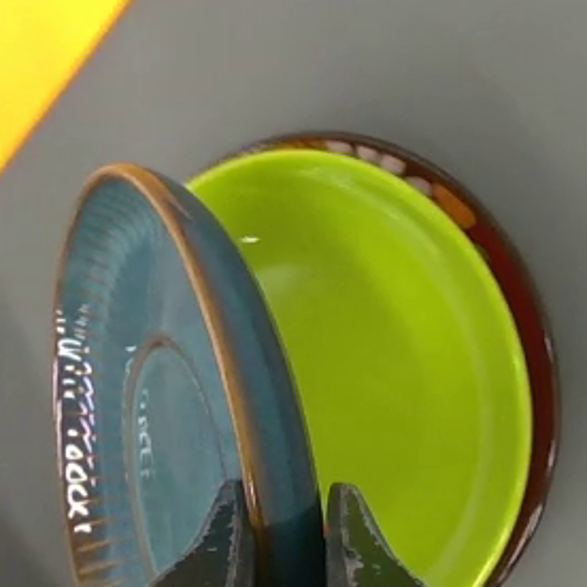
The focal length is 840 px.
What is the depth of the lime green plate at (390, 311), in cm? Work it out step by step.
Real size: about 12.4 cm
Opposite edges: (307, 151), (490, 572)
Size in the image = sqrt((490 - 307)^2 + (572 - 151)^2) = 459 px
Distance from the camera = focal length * real size / size in the image = 840 * 12.4 / 459 = 22.7 cm
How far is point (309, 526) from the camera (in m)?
0.12
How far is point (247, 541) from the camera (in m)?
0.11
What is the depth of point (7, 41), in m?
0.32
